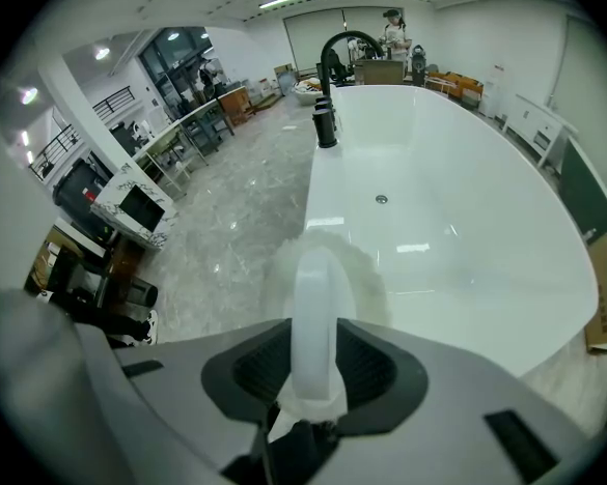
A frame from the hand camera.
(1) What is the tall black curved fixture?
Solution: A faucet
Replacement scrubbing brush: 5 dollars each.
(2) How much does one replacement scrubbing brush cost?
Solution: 5 dollars
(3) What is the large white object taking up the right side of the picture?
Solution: It is a bathtub.
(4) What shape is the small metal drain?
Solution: Round
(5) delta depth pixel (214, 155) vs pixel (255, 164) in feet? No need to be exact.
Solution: 2
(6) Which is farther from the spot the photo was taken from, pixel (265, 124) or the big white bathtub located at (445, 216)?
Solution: pixel (265, 124)
